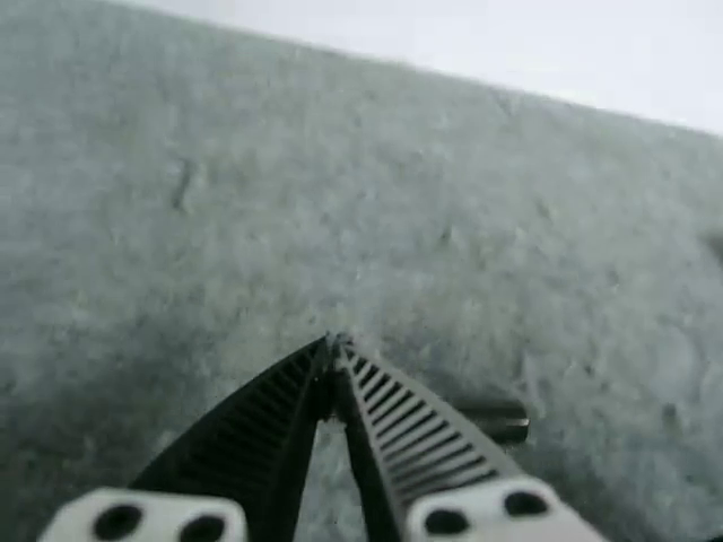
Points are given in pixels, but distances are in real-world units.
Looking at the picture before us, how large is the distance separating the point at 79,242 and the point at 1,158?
76 mm

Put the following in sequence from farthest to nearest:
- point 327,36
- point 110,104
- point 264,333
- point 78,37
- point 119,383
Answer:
point 327,36, point 78,37, point 110,104, point 264,333, point 119,383

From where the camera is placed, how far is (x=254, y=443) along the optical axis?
93 mm

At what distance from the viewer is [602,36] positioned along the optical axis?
39.6cm

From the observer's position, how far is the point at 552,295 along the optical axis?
0.27 metres

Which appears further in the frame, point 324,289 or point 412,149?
point 412,149

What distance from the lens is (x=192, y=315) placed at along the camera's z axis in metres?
0.22

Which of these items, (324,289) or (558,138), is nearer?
(324,289)

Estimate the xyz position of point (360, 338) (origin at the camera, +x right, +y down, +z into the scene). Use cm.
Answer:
(0.0, 2.9, 22.8)

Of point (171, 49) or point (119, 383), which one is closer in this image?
point (119, 383)

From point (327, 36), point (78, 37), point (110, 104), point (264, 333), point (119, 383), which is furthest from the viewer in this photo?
point (327, 36)

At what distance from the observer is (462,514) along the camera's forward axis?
0.07 m

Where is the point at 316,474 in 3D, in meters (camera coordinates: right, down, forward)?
(-0.016, 0.073, 0.185)

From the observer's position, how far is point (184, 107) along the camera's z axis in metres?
0.32

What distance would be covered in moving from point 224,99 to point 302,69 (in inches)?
3.00

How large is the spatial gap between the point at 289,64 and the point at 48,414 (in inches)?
11.64

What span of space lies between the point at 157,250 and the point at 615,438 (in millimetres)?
220

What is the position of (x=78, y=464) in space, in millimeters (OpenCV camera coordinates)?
(-95, 65, 172)

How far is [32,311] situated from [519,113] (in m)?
0.35

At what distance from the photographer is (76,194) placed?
0.25m

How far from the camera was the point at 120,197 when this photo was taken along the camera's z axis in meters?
0.26

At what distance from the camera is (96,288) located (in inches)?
8.64

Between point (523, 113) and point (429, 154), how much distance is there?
0.371 ft
